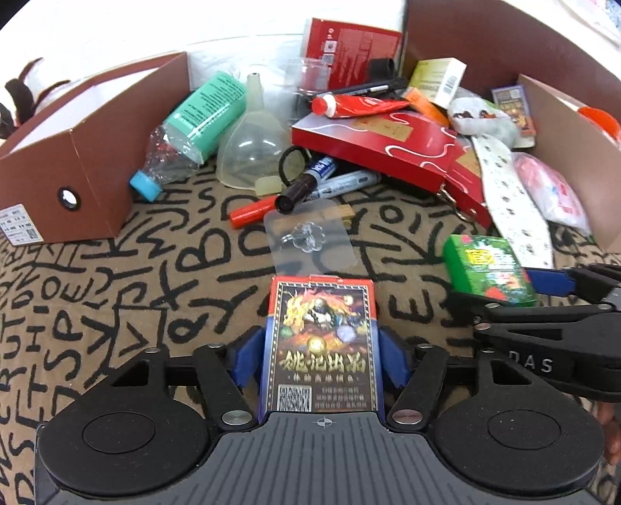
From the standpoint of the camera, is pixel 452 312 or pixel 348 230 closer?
pixel 452 312

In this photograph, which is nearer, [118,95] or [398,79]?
[118,95]

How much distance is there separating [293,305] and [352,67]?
0.32 metres

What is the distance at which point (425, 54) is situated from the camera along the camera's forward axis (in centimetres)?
32.9

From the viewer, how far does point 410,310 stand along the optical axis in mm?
178

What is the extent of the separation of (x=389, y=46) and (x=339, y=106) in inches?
7.15

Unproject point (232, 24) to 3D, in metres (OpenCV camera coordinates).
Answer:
(-0.124, -0.335, 0.289)

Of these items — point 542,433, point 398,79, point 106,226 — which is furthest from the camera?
point 398,79

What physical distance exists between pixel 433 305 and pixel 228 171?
0.20 metres

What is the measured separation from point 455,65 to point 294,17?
0.744 ft

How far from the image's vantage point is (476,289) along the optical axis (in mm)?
166

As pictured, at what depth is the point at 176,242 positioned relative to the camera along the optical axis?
0.20 meters

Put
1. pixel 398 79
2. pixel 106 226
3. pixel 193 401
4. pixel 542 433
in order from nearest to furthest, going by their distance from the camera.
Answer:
pixel 542 433 < pixel 193 401 < pixel 106 226 < pixel 398 79

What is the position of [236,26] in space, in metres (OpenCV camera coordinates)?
(-0.118, -0.332, 0.293)

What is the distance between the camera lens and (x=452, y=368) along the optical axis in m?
0.09

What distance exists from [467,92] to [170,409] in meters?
0.49

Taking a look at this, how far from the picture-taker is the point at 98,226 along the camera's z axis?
192 mm

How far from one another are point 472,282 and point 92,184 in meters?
0.28

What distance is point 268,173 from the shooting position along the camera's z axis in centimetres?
24.1

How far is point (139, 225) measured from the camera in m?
0.22

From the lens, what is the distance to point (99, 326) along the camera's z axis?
0.505 feet

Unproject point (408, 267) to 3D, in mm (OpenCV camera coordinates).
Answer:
(62, 2, 201)
